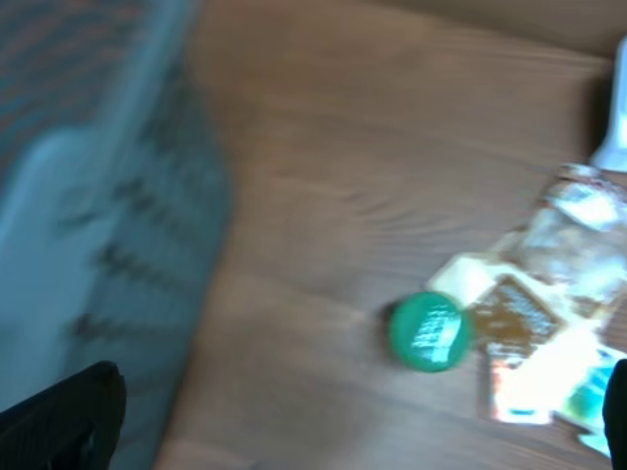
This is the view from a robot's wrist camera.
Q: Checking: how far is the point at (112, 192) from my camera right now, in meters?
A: It's roughly 0.185 m from the lens.
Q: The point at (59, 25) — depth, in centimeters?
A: The depth is 37.6 cm.
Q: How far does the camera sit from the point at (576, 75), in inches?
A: That's 18.9 in.
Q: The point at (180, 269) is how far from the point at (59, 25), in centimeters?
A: roughly 23.7 cm
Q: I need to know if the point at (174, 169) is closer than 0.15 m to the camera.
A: no
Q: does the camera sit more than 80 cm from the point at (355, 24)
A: no
